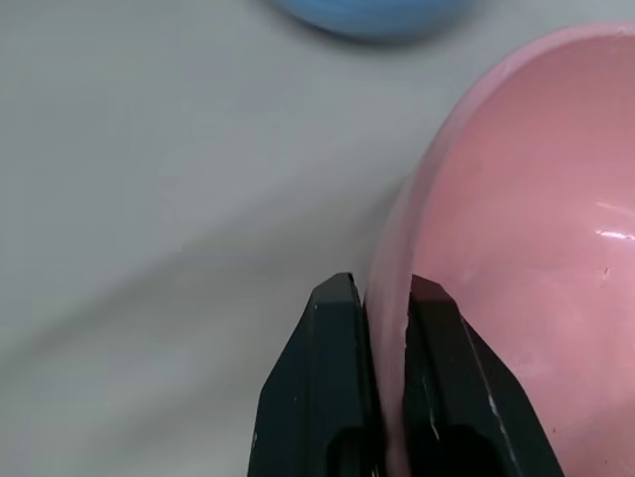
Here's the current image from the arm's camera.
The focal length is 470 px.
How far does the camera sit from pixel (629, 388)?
About 13.3 centimetres.

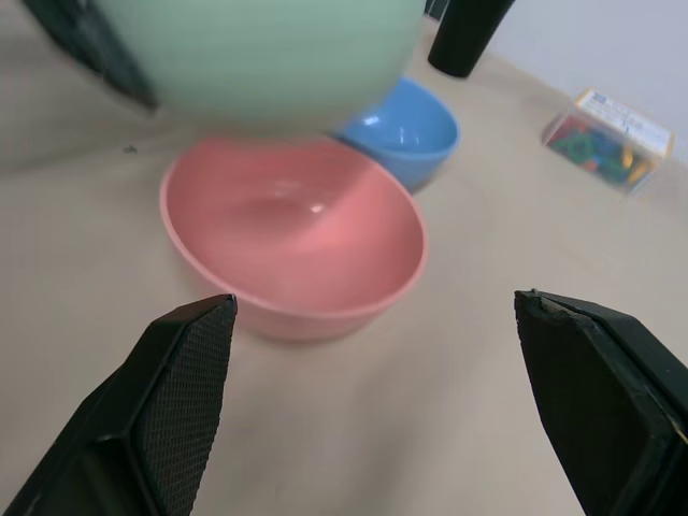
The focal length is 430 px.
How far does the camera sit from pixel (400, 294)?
About 20.5 centimetres.

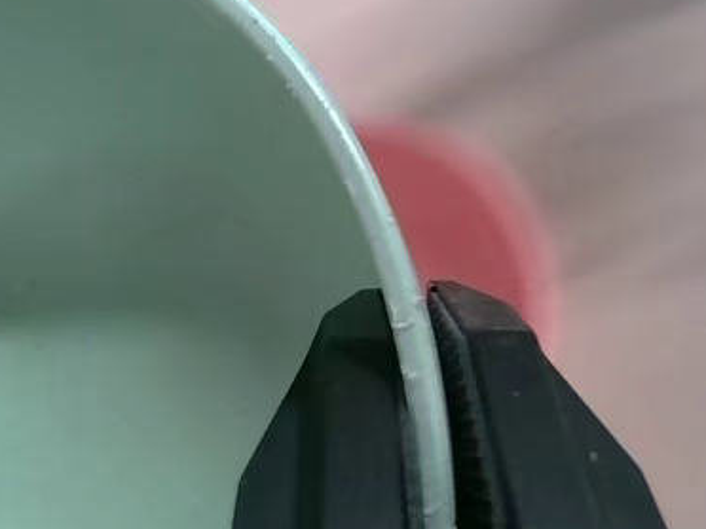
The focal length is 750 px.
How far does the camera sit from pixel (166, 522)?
About 11.7 centimetres.

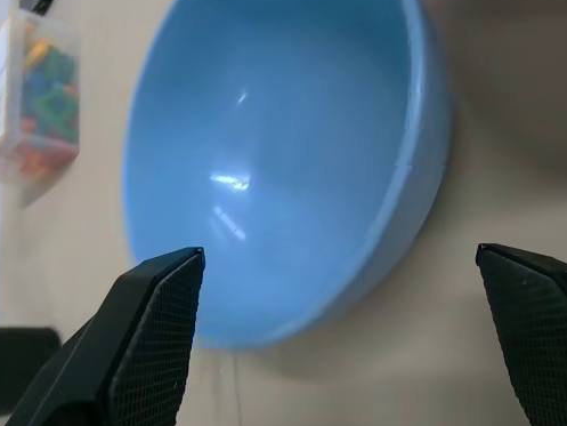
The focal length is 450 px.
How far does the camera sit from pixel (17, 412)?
About 5.7 centimetres.

